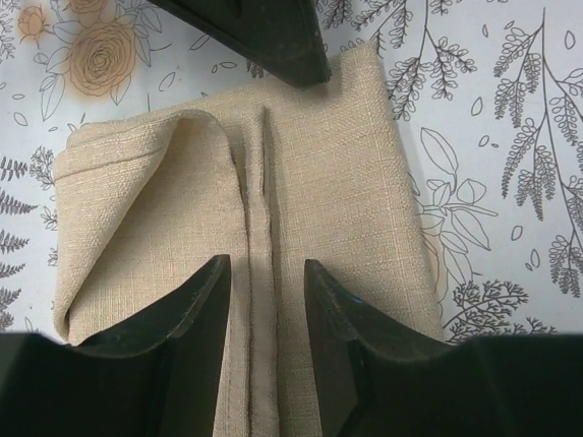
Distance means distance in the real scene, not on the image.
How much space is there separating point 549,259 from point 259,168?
0.11 meters

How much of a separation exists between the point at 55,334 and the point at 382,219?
0.532 feet

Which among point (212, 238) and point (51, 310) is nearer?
point (212, 238)

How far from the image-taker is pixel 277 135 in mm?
161

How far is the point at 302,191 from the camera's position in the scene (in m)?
0.16

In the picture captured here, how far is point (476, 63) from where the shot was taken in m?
0.15

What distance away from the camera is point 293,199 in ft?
0.51

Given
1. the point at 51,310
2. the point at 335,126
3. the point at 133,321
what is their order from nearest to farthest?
1. the point at 133,321
2. the point at 335,126
3. the point at 51,310

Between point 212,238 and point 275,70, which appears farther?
point 212,238

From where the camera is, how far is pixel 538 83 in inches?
5.70

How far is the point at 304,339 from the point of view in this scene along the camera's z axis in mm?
152

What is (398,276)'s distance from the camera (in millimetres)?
143

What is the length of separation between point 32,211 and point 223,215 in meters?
0.11

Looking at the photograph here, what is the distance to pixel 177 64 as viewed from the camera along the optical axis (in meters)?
0.18

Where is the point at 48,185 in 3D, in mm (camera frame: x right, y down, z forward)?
(-125, -17, 196)

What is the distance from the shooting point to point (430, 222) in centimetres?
14.9

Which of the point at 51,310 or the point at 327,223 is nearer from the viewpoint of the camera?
the point at 327,223

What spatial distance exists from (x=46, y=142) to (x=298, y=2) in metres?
0.15

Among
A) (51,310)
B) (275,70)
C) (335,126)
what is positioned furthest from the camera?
(51,310)

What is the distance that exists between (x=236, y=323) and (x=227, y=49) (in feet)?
0.39

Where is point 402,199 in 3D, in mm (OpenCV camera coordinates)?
(40, -7, 146)

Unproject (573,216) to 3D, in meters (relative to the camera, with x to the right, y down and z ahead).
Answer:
(0.095, -0.001, 0.138)

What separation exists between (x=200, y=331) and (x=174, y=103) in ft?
0.42
